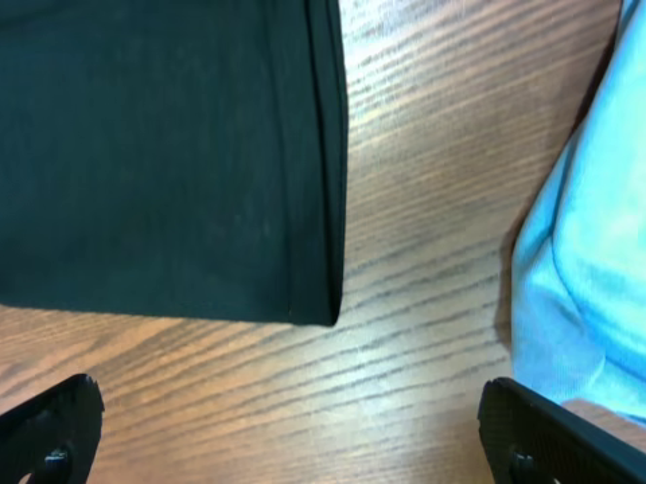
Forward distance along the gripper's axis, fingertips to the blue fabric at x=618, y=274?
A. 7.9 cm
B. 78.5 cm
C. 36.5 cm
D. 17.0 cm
A. 7.9 cm
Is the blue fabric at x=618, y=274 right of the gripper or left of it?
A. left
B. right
B. right
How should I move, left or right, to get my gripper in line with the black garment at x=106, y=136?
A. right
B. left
B. left
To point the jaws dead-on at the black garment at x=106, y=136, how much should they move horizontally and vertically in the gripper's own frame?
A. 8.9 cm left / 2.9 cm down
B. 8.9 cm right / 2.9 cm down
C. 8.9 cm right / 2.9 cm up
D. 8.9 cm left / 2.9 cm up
D. 8.9 cm left / 2.9 cm up
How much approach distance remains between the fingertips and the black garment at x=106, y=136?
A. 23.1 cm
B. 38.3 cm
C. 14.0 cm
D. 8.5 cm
C. 14.0 cm
